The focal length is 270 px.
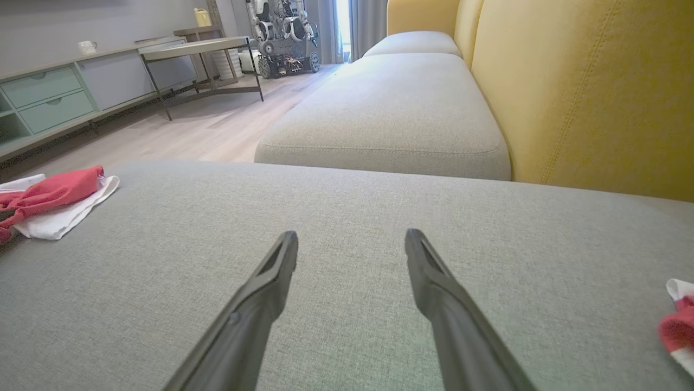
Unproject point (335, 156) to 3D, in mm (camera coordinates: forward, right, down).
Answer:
(566, -25, -129)

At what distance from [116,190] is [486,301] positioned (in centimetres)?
51.1

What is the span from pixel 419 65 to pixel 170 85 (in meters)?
2.286

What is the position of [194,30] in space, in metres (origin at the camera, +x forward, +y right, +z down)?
(2.434, -1.433, -1.751)

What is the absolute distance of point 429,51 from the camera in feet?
4.722

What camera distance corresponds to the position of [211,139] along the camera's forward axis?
1.630 metres

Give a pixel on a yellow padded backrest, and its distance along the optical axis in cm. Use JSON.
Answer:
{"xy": [585, 91], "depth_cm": 36.4}

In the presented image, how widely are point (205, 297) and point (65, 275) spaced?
17.3cm

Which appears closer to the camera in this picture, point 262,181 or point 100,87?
point 262,181

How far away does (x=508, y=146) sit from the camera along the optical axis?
0.564m

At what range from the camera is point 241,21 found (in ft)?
11.149

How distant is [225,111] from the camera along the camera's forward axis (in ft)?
6.878

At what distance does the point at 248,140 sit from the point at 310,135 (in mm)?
1132

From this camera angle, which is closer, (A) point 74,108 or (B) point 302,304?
(B) point 302,304

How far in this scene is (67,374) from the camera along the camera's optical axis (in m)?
0.181

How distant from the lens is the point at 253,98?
2.383 meters

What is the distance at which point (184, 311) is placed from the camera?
0.210 meters

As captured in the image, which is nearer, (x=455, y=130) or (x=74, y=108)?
(x=455, y=130)
